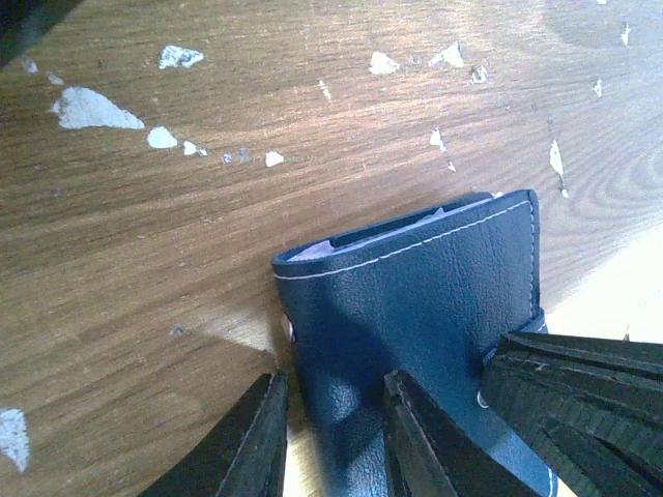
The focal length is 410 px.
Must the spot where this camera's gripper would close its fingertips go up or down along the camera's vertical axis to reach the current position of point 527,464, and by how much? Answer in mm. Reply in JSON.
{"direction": "down", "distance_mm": 31}

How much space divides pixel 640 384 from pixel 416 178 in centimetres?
6.8

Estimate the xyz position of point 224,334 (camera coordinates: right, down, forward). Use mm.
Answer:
(-23, 18, 90)

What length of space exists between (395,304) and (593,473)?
5.6 centimetres

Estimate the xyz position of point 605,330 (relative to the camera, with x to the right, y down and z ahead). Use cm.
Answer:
(12.2, 3.5, 17.8)

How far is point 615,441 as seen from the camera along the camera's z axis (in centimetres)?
7.7

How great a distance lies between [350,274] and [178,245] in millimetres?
36

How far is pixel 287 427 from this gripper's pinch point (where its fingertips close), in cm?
1.5

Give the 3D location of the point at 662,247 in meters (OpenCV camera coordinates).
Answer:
(0.163, -0.002, 0.197)

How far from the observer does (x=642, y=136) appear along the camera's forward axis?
174mm

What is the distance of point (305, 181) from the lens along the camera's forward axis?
0.095 m

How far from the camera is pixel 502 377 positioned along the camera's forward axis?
9.5 centimetres

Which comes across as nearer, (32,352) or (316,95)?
(32,352)

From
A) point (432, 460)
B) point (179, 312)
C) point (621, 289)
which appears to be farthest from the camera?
point (621, 289)

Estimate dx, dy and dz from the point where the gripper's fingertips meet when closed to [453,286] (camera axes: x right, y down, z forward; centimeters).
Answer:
(2.9, -2.6, 0.3)

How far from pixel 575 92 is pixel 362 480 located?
14.6cm

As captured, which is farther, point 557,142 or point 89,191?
point 557,142

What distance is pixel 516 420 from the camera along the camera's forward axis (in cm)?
9.7

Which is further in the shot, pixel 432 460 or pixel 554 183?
pixel 554 183

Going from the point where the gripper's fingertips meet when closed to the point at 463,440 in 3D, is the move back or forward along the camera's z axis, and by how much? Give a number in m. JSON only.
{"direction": "back", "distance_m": 0.033}

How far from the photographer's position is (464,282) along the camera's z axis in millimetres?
100

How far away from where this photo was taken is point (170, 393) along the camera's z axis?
85 millimetres

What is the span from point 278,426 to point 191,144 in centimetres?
6.0

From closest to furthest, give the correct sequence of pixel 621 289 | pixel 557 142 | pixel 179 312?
pixel 179 312 → pixel 557 142 → pixel 621 289

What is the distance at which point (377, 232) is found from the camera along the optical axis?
10.2 cm

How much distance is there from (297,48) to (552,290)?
0.414ft

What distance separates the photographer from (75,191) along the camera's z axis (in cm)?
7.2
